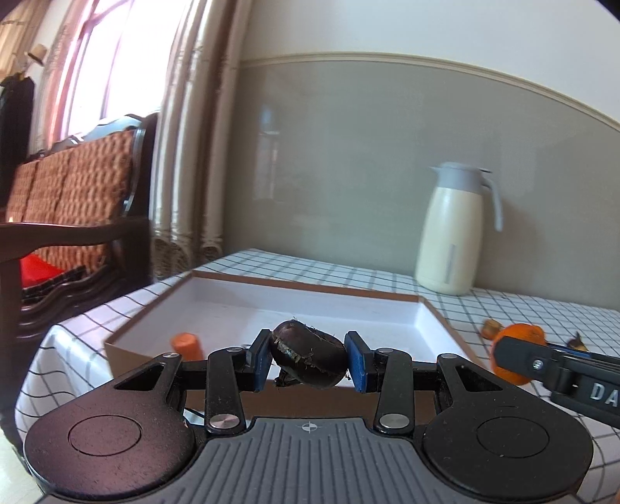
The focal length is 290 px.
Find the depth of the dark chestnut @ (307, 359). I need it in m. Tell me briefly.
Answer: It's 0.119 m away.
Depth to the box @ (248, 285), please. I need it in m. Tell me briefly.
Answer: About 0.380 m from the camera.
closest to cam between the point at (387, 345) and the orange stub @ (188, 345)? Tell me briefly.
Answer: That's the orange stub @ (188, 345).
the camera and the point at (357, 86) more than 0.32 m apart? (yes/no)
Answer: Yes
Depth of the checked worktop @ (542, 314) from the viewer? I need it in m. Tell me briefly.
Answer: I'd estimate 0.456 m.
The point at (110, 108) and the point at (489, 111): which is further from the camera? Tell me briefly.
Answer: Probably the point at (110, 108).
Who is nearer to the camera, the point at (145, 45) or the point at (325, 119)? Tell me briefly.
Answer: The point at (325, 119) is closest.
